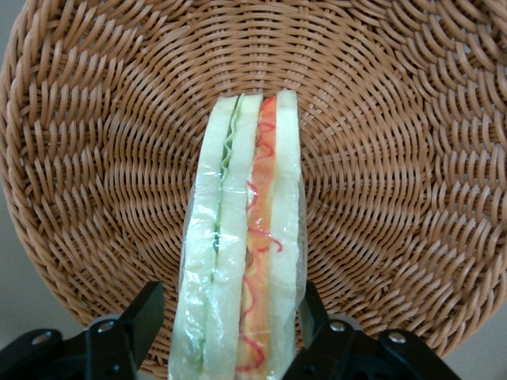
Hand cam up/down from the gripper's centerline for the basket at pixel [396, 158] ... up
required lateral move for the basket at pixel [396, 158] ... right
camera depth of the basket at pixel [396, 158] ... 193 millimetres
